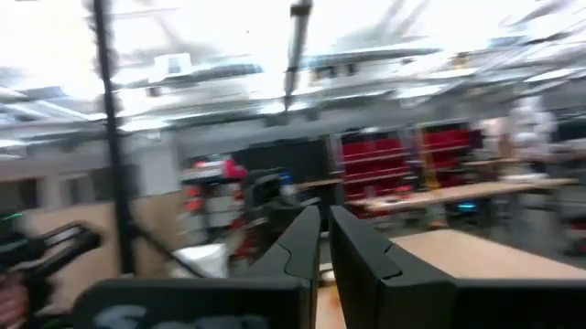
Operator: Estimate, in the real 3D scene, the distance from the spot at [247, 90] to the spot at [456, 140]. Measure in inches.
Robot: I get 119.8 in.
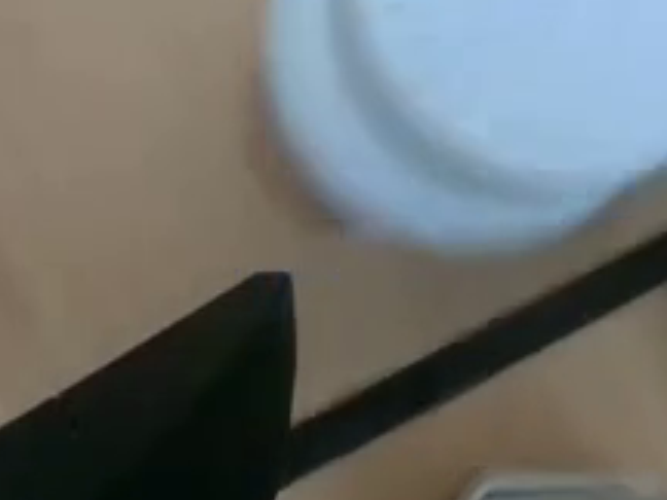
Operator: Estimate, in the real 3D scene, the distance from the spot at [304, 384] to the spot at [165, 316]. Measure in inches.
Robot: I get 2.3 in.
